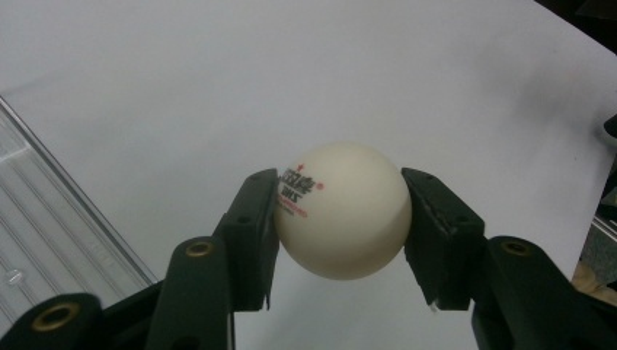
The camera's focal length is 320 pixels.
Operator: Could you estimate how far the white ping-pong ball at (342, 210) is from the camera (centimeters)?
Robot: 7.0
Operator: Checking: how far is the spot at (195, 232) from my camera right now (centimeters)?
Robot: 20.0
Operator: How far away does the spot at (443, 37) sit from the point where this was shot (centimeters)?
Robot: 35.7
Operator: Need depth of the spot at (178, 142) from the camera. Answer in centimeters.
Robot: 22.6
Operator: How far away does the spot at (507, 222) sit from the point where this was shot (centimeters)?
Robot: 25.9
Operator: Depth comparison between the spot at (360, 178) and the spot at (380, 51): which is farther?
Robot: spot at (380, 51)
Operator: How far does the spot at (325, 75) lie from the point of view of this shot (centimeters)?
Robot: 28.9
